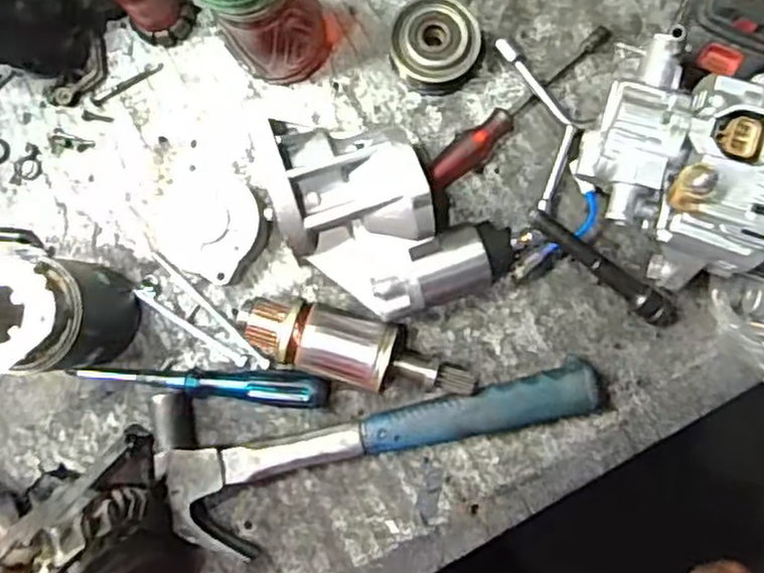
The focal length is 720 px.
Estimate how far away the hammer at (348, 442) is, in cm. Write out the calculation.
Opposite edges: (168, 502), (605, 405)
Real span across the view ≈ 33.1 cm
Span in pixels = √((605 - 168)² + (502 - 405)²) = 448 px
Depth = focal length × real span / span in pixels = 720 × 33.1 / 448 = 53.2 cm
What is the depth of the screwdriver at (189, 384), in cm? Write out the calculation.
Opposite edges: (76, 371), (330, 392)
Real span across the view ≈ 19.3 cm
Span in pixels = √((330 - 76)² + (392 - 371)²) = 255 px
Depth = focal length × real span / span in pixels = 720 × 19.3 / 255 = 54.5 cm
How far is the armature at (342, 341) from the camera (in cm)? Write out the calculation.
Opposite edges: (236, 320), (477, 382)
Real span across the view ≈ 18.6 cm
Span in pixels = √((477 - 236)² + (382 - 320)²) = 249 px
Depth = focal length × real span / span in pixels = 720 × 18.6 / 249 = 53.8 cm
